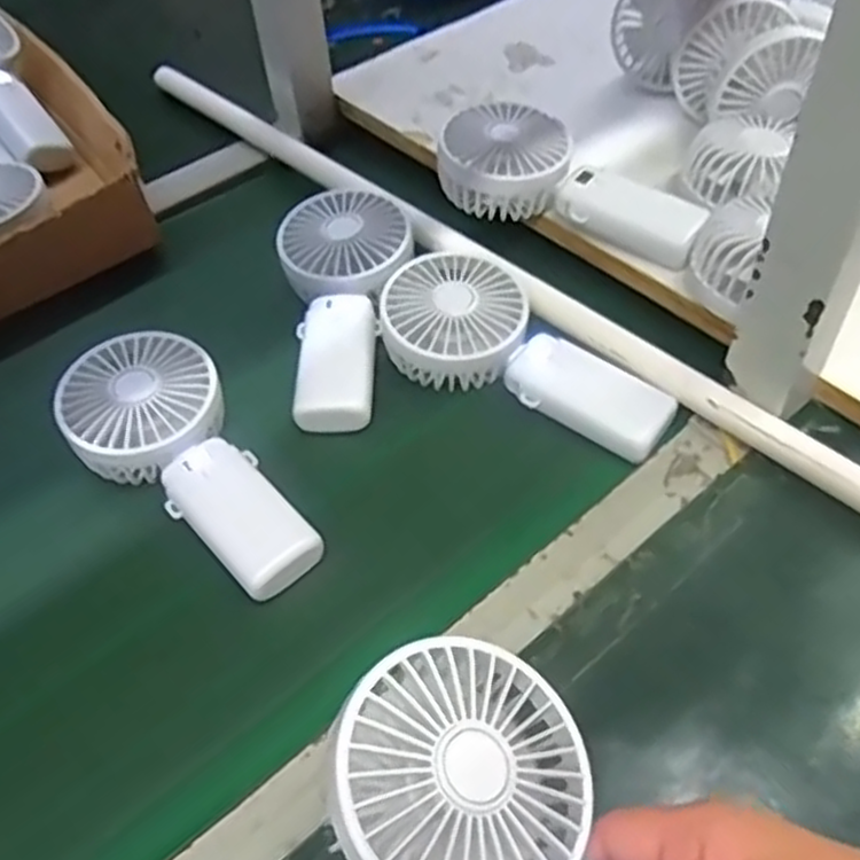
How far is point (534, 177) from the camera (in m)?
0.52
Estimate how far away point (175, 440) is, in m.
0.44
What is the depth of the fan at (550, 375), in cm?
49.6
